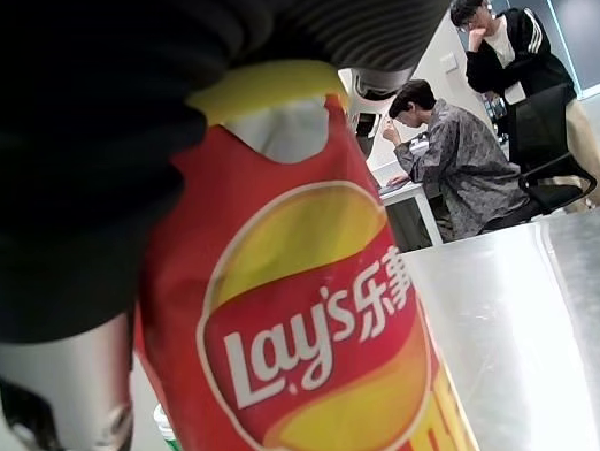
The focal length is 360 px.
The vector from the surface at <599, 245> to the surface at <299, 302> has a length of 46.7 centimeters.
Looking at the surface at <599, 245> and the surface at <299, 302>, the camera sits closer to the surface at <299, 302>.
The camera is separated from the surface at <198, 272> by 7.3 centimeters.
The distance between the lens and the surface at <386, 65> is 8.9 centimeters.
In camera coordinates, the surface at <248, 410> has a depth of 7.4 centimeters.
